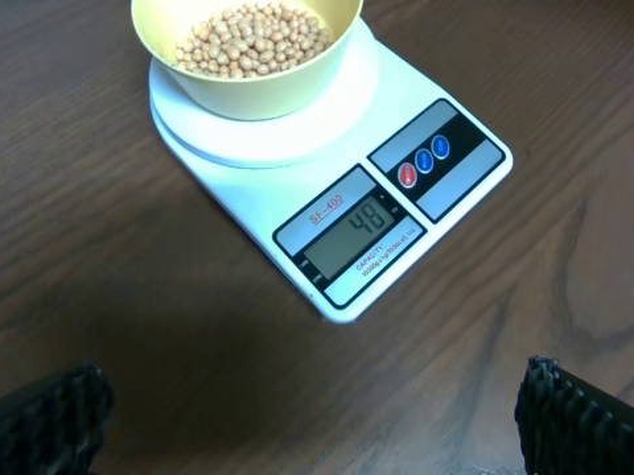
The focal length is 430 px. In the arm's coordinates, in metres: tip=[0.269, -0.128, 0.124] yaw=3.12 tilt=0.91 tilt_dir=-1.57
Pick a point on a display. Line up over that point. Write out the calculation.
Display: pixel (365, 223)
Spot straight below the gripper: (321, 421)
Error right in the image ≈ 0.023 m
Error up in the image ≈ 0.100 m
Image right, in the arm's axes = (cos(yaw), sin(yaw)) = (cos(3.12), sin(3.12)) = (-1.000, 0.022)
Image up, in the arm's axes = (-sin(yaw), cos(yaw)) = (-0.022, -1.000)
Move = error right * image right + error up * image up = 0.023 * (-1.000, 0.022) + 0.100 * (-0.022, -1.000) = (-0.025, -0.099) m
Target = tip + move = (0.269, -0.128) + (-0.025, -0.099) = (0.244, -0.227) m
Length of the move = sqrt((-0.025)^2 + (-0.099)^2) = 0.102 m
Lined up before the move (within 0.02 m)? 0.102 >= 0.02, so no
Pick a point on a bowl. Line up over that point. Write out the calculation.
Bowl: pixel (263, 98)
Spot straight below the gripper: (321, 421)
Error right in the image ≈ -0.029 m
Error up in the image ≈ 0.144 m
Image right, in the arm's axes = (cos(yaw), sin(yaw)) = (cos(3.12), sin(3.12)) = (-1.000, 0.022)
Image up, in the arm's axes = (-sin(yaw), cos(yaw)) = (-0.022, -1.000)
Move = error right * image right + error up * image up = -0.029 * (-1.000, 0.022) + 0.144 * (-0.022, -1.000) = (0.026, -0.145) m
Target = tip + move = (0.269, -0.128) + (0.026, -0.145) = (0.295, -0.273) m
Length of the move = sqrt(0.026^2 + (-0.145)^2) = 0.147 m
Lined up before the move (within 0.02 m)? 0.147 >= 0.02, so no
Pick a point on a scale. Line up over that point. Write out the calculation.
Scale: pixel (350, 178)
Spot straight below the gripper: (321, 421)
Error right in the image ≈ 0.015 m
Error up in the image ≈ 0.126 m
Image right, in the arm's axes = (cos(yaw), sin(yaw)) = (cos(3.12), sin(3.12)) = (-1.000, 0.022)
Image up, in the arm's axes = (-sin(yaw), cos(yaw)) = (-0.022, -1.000)
Move = error right * image right + error up * image up = 0.015 * (-1.000, 0.022) + 0.126 * (-0.022, -1.000) = (-0.018, -0.126) m
Target = tip + move = (0.269, -0.128) + (-0.018, -0.126) = (0.251, -0.254) m
Length of the move = sqrt((-0.018)^2 + (-0.126)^2) = 0.127 m
Lined up before the move (within 0.02 m)? 0.127 >= 0.02, so no
